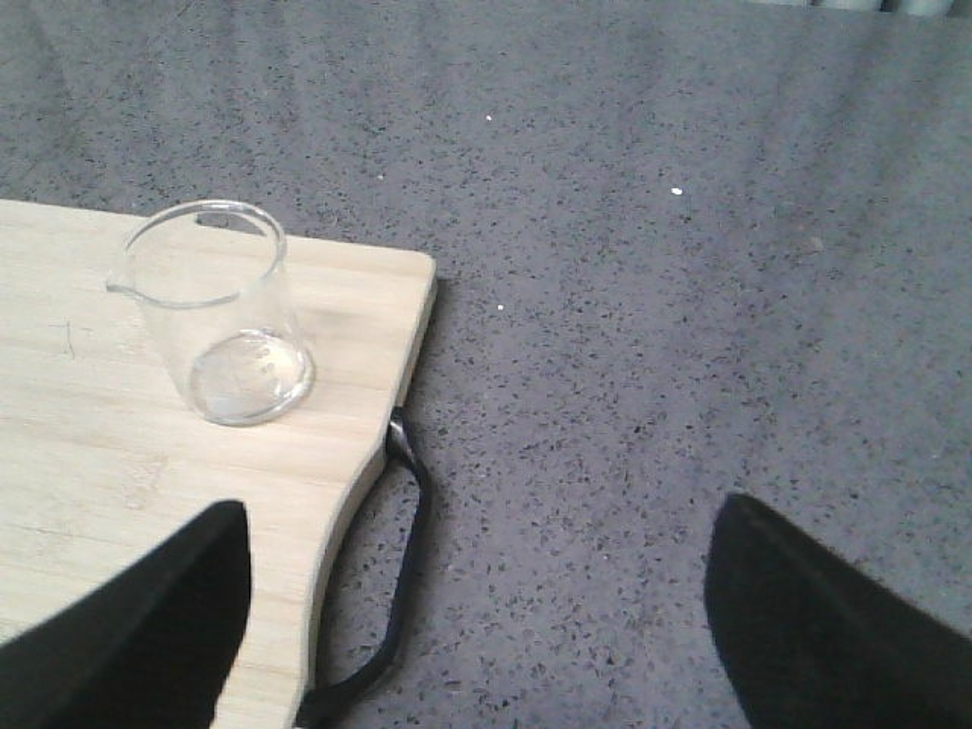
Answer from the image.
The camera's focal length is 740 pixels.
Horizontal alignment with the black loop handle at pixel (325, 705) requires moving which way, left or right?
left
Estimate depth: the black loop handle at pixel (325, 705). Give it in centimetres.
approx. 19.8 cm
Please tell me how far I should go up or down in the gripper's frame to center on the black loop handle at pixel (325, 705). Give it in centimetres.
8.7 cm down
